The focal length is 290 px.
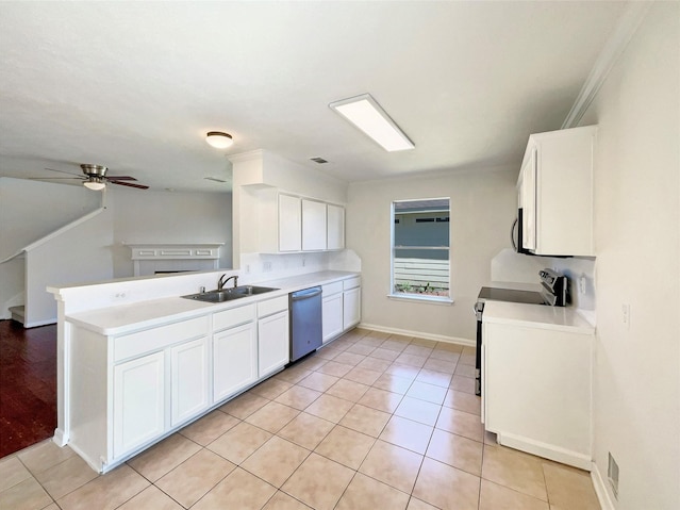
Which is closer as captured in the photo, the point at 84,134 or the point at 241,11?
the point at 241,11

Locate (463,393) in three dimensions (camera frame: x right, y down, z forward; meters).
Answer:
(1.21, 1.36, 2.80)

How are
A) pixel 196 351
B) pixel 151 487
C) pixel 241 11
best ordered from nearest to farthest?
1. pixel 241 11
2. pixel 151 487
3. pixel 196 351

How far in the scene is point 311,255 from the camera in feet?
15.7

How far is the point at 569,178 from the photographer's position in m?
1.86

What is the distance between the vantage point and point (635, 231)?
129 cm

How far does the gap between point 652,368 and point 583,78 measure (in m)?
1.65

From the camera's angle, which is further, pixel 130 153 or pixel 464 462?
pixel 130 153

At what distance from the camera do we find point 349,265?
16.3ft

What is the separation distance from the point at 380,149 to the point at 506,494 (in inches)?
116

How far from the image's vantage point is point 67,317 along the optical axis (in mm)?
2032

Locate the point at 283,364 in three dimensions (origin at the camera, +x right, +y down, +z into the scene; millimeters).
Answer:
(-629, 1224, 3182)

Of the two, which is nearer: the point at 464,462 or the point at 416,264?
the point at 464,462

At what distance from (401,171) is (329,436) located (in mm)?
3321

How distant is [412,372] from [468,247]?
6.31 ft

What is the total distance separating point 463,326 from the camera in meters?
4.10

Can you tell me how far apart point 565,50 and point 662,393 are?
1634 millimetres

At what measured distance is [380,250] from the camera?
184 inches

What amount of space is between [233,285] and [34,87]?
7.13ft

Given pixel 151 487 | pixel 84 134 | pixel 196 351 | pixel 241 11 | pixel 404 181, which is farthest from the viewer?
pixel 404 181

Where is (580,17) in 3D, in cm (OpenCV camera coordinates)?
(107, -105, 127)

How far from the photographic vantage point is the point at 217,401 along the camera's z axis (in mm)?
2436

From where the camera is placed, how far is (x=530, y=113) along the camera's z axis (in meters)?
2.22
